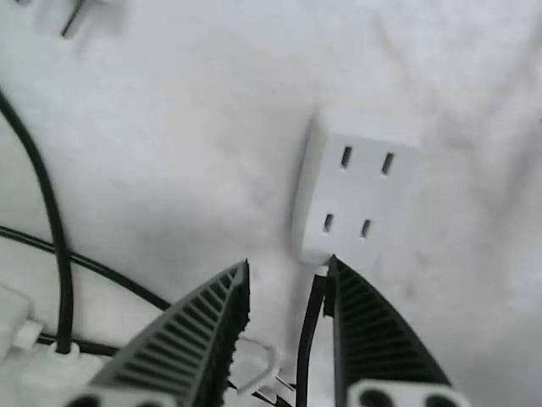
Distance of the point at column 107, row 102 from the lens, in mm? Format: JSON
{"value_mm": 121}
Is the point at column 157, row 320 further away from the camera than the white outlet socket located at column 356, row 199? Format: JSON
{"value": false}
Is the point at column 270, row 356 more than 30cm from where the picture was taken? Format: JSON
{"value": false}
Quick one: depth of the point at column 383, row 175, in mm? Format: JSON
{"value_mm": 125}
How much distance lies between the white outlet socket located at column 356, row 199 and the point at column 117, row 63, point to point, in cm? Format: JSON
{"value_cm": 8.6}
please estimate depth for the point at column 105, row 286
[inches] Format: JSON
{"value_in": 6.0}
